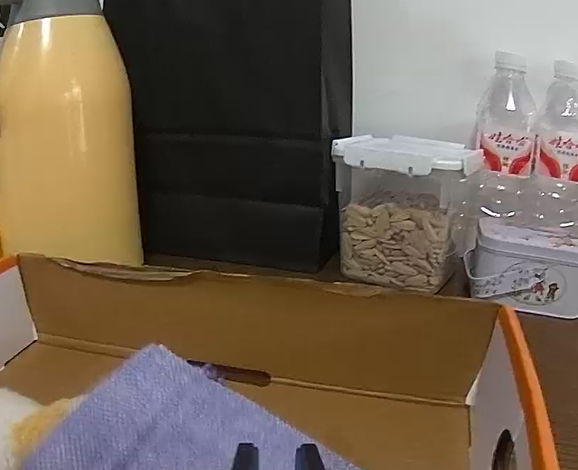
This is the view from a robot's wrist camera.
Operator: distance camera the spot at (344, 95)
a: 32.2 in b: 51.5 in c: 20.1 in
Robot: c: 20.1 in
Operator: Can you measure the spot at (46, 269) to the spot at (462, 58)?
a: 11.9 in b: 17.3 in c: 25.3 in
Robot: b: 17.3 in
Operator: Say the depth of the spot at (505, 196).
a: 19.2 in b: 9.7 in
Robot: a: 19.2 in
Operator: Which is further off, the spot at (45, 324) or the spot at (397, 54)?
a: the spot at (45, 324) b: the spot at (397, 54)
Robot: b: the spot at (397, 54)
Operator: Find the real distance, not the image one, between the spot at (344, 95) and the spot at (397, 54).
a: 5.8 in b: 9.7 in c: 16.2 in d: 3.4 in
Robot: d: 3.4 in
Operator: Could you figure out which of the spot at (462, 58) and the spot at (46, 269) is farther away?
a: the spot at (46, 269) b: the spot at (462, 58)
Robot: b: the spot at (462, 58)
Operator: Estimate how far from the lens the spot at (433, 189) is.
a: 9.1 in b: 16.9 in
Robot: b: 16.9 in
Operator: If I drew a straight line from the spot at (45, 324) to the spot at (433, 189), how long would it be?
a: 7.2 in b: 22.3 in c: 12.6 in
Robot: c: 12.6 in
